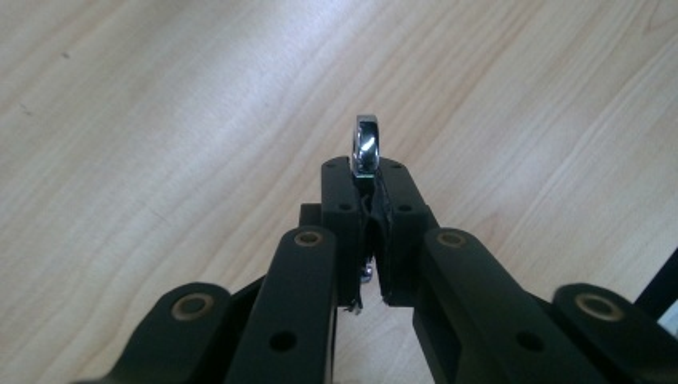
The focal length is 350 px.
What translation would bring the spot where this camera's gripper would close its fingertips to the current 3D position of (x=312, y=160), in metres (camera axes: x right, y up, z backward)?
(-0.018, 0.012, -0.071)

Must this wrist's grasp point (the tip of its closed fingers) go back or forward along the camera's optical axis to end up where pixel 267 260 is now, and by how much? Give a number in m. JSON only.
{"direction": "forward", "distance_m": 0.070}

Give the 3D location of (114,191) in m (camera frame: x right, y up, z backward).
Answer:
(-0.109, 0.001, -0.168)

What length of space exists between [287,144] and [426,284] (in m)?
0.118

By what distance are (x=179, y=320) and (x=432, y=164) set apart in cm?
15.5

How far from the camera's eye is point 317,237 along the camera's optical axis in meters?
0.081

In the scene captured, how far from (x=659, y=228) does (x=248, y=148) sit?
0.241 metres

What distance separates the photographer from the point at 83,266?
16.7 centimetres

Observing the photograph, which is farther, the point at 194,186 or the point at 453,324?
the point at 194,186

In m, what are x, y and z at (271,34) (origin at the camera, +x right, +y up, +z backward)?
(-0.035, 0.080, -0.175)

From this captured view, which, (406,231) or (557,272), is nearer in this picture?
(406,231)

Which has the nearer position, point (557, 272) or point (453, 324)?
point (453, 324)

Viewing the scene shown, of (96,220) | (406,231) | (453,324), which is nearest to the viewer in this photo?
(453,324)

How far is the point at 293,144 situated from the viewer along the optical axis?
0.583ft

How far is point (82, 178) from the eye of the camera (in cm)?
16.6

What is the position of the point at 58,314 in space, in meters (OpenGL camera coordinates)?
(-0.135, -0.059, -0.166)

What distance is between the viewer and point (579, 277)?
0.652ft

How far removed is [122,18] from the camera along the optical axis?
16.6cm

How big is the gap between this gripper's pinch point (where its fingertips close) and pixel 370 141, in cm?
1.3

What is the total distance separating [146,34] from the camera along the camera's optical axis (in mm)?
168

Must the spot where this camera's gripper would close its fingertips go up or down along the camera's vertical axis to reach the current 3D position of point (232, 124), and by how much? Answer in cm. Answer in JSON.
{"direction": "up", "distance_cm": 3.0}

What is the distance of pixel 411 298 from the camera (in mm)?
89

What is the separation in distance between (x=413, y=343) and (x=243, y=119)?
14.8 cm

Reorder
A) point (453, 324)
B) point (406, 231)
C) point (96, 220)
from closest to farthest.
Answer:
point (453, 324) < point (406, 231) < point (96, 220)

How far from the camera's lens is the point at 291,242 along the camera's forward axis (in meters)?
0.078

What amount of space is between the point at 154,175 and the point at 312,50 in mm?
101

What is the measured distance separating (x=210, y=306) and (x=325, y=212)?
0.117ft
